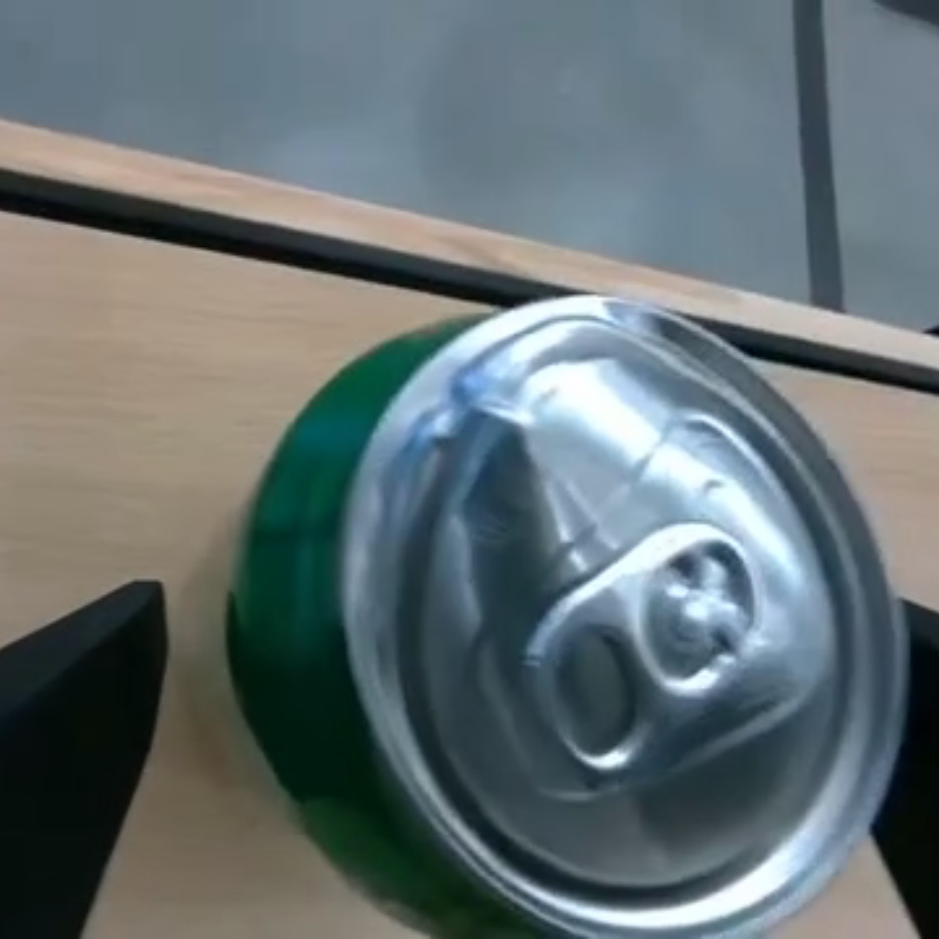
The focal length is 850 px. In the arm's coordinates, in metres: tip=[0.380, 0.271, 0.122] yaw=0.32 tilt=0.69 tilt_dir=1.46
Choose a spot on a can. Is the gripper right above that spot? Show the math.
Can: pixel (564, 627)
Where the gripper would land: (472, 623)
Error right in the image: about -0.002 m
Error up in the image: about -0.003 m
Image right, in the arm's axes = (cos(yaw), sin(yaw)) = (cos(0.32), sin(0.32)) = (0.949, 0.315)
Image up, in the arm's axes = (-sin(yaw), cos(yaw)) = (-0.315, 0.949)
Move = error right * image right + error up * image up = -0.002 * (0.949, 0.315) + (-0.003) * (-0.315, 0.949) = (-0.001, -0.003) m
New position = tip + move = (0.380, 0.271) + (-0.001, -0.003) = (0.379, 0.268) m
Distance to move = sqrt((-0.001)^2 + (-0.003)^2) = 0.003 m
Lined up (within 0.02 m)? 0.003 < 0.02, so yes
